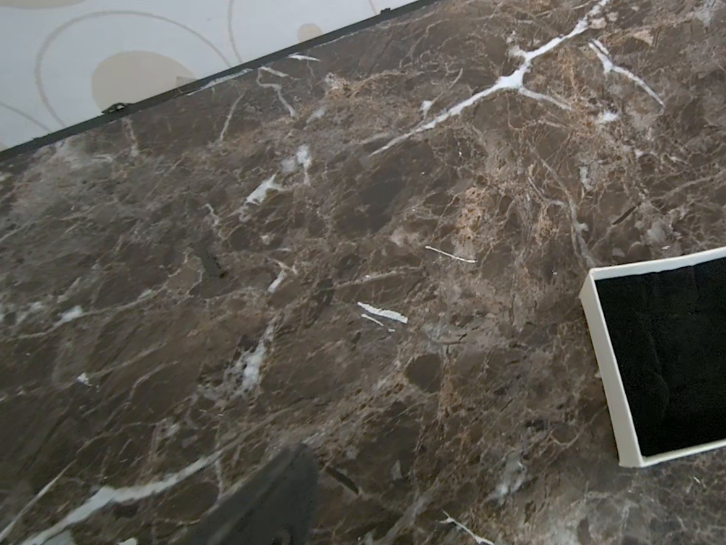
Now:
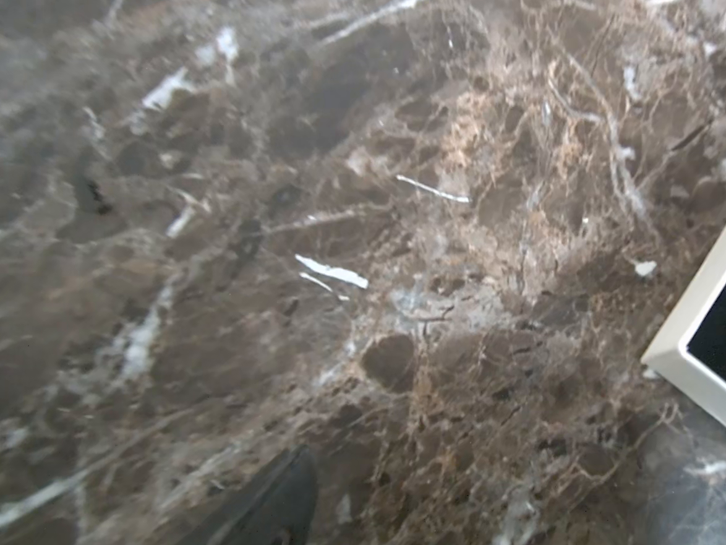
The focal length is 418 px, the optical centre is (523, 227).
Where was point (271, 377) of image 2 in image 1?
[344, 384]
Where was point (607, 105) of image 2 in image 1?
[569, 194]
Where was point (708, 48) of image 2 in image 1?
[638, 153]
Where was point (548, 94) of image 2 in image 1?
[528, 187]
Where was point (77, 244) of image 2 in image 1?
[206, 299]
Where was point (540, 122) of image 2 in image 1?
[523, 207]
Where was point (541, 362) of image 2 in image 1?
[526, 369]
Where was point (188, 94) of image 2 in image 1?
[278, 193]
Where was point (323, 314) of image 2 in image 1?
[377, 341]
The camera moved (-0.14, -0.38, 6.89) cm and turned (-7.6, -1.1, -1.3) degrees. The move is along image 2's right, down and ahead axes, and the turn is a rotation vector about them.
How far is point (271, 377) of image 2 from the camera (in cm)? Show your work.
Same point in image 1: (344, 384)
Lens distortion: small, but non-square pixels can throw off triangulation
Estimated depth: about 12.6 cm
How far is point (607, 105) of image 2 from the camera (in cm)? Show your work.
Same point in image 1: (569, 194)
Lens distortion: small, but non-square pixels can throw off triangulation
Estimated depth: about 16.2 cm
